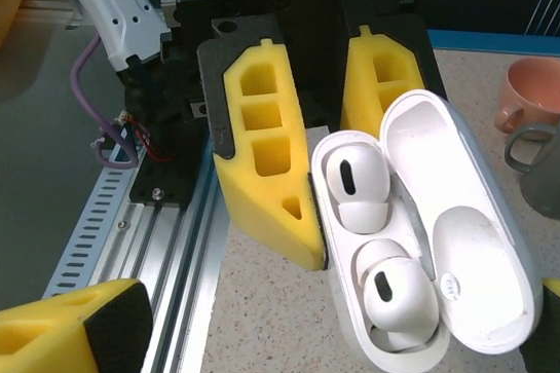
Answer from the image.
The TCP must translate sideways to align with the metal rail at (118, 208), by 0.245 m to the left.
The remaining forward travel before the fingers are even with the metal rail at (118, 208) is 0.321 m.
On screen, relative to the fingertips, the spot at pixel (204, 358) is lower.
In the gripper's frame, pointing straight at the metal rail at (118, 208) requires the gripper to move down.
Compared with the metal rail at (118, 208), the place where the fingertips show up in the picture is lower.
